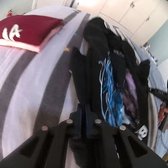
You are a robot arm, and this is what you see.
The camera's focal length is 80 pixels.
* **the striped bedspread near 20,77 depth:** 11.5 cm.
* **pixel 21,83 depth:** 11.1 cm.
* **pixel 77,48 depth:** 19.9 cm.
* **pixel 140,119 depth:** 14.7 cm.
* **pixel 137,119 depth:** 14.7 cm.
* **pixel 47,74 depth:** 13.8 cm.
